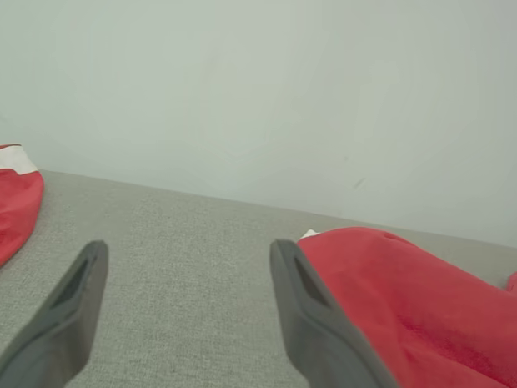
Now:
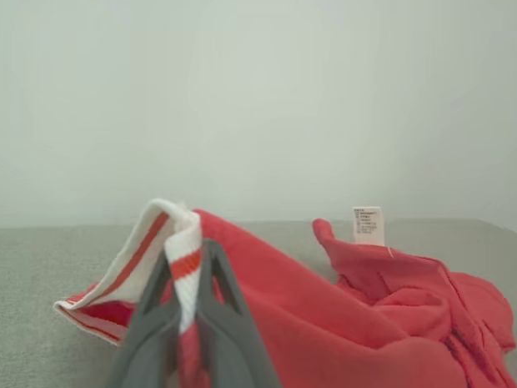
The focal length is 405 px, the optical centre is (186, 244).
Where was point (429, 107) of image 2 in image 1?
out of view
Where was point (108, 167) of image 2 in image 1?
[278, 156]
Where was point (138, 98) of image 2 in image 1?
[320, 96]
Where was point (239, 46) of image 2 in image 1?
[431, 56]
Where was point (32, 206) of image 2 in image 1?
[205, 181]
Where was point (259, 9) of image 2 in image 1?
[459, 22]
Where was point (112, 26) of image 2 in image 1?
[311, 28]
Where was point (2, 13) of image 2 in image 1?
[219, 12]
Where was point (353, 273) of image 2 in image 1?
out of view
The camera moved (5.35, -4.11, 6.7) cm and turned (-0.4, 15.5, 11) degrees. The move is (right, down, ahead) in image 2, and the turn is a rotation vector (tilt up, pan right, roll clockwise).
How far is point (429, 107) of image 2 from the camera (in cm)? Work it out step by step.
In image 1: out of view, so can't triangulate
Estimated depth ~ 69.2 cm
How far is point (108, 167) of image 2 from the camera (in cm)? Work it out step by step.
In image 1: (278, 156)
Lens distortion: small
Without the rotation = (278, 156) rotated by (0.4, -15.5, -11) degrees = (149, 149)
Shift in x = 149 - 108 = 41 px
Pixels from centre = 149 - 186 = -37 px
Depth = (focal length * move right - pixels from centre * move ahead) / shift = (405 * 5.35 - (-37) * 6.7) / 41 = (2166.75 - (-247.9)) / 41 = 2414.65 / 41 = 58.9 cm
